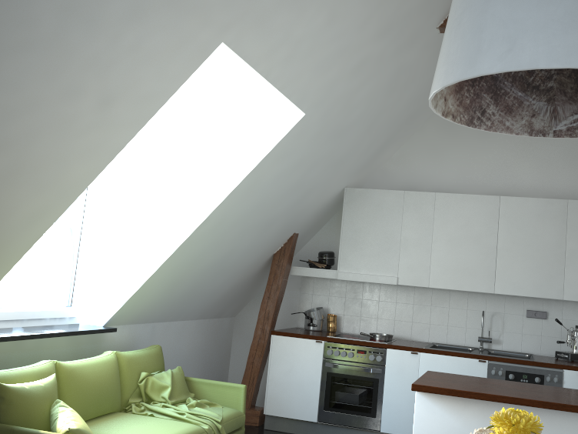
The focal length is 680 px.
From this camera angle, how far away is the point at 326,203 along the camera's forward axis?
6.72 meters

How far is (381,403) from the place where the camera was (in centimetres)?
611

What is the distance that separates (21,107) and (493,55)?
2024 millimetres

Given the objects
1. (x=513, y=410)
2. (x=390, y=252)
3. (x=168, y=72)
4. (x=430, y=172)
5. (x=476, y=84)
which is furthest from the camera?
(x=430, y=172)

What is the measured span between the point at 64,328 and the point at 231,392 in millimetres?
1311

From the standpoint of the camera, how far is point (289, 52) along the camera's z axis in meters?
4.00

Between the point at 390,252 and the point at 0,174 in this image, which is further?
the point at 390,252

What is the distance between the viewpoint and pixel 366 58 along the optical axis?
4819mm

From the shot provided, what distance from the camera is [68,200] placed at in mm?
3582

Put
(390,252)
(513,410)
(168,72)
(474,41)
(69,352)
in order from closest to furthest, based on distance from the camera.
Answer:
1. (474,41)
2. (513,410)
3. (168,72)
4. (69,352)
5. (390,252)

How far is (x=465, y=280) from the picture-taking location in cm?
627

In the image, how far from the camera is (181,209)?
5030 mm

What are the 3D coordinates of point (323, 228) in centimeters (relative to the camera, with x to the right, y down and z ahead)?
(37, 12, 724)

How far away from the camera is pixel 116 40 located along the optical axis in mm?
2919

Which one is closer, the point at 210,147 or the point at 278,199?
the point at 210,147

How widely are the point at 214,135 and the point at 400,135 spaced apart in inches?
96.0

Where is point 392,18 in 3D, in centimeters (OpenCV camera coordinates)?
(71, -136, 462)

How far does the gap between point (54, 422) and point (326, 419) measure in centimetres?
321

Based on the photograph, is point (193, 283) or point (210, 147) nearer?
point (210, 147)

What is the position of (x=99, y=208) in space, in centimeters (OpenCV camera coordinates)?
(-143, -6, 525)

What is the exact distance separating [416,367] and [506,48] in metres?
4.87

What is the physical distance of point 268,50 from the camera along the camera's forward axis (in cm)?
382

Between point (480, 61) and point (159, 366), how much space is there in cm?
416
